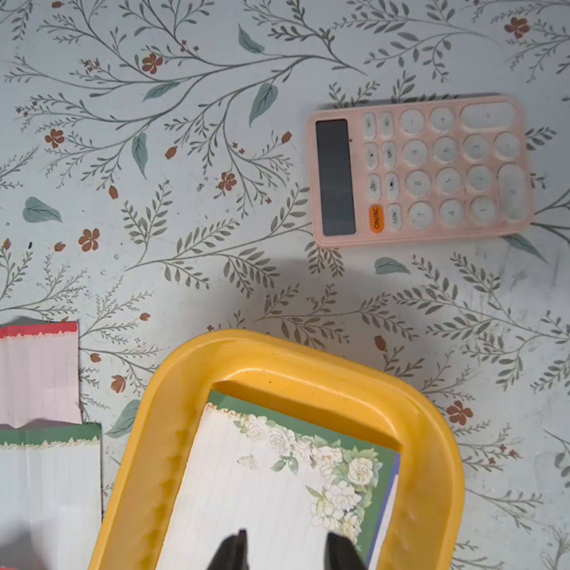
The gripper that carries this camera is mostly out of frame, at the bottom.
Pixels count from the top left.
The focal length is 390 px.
Euclidean distance, fingertips → the pink calculator, in millimetres? Just the number. -> 232
What distance along the pointing axis separates the jaws from the yellow tray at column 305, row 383, in millimetres? Just the number. -> 148
Work out how far left or right the yellow tray is from the claw. Answer in millimetres. Just the number. Use signs: + is left. -> -7
